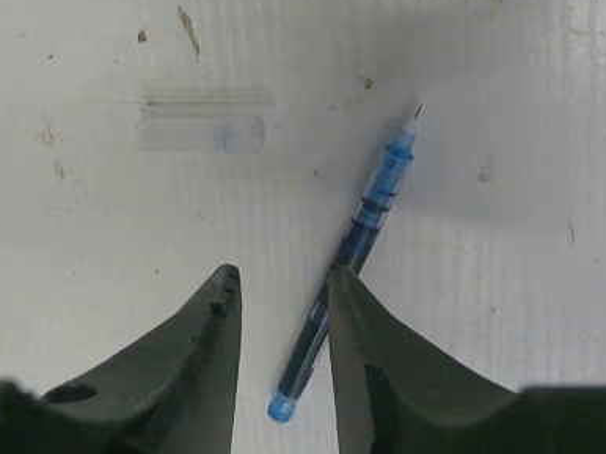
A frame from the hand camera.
What's the depth of the point at (569,150) in this frame?

Maybe 6.6 inches.

Does the point at (281,233) or the point at (456,448) sit farther from the camera?

The point at (281,233) lies farther out.

Say the depth of the point at (328,222).

Looks like 7.7 inches.

what depth is the point at (363,314) at

4.3 inches from the camera.

As seen in the photo, which lies farther from the camera: the point at (83,332) or the point at (374,446)?

The point at (83,332) is further.

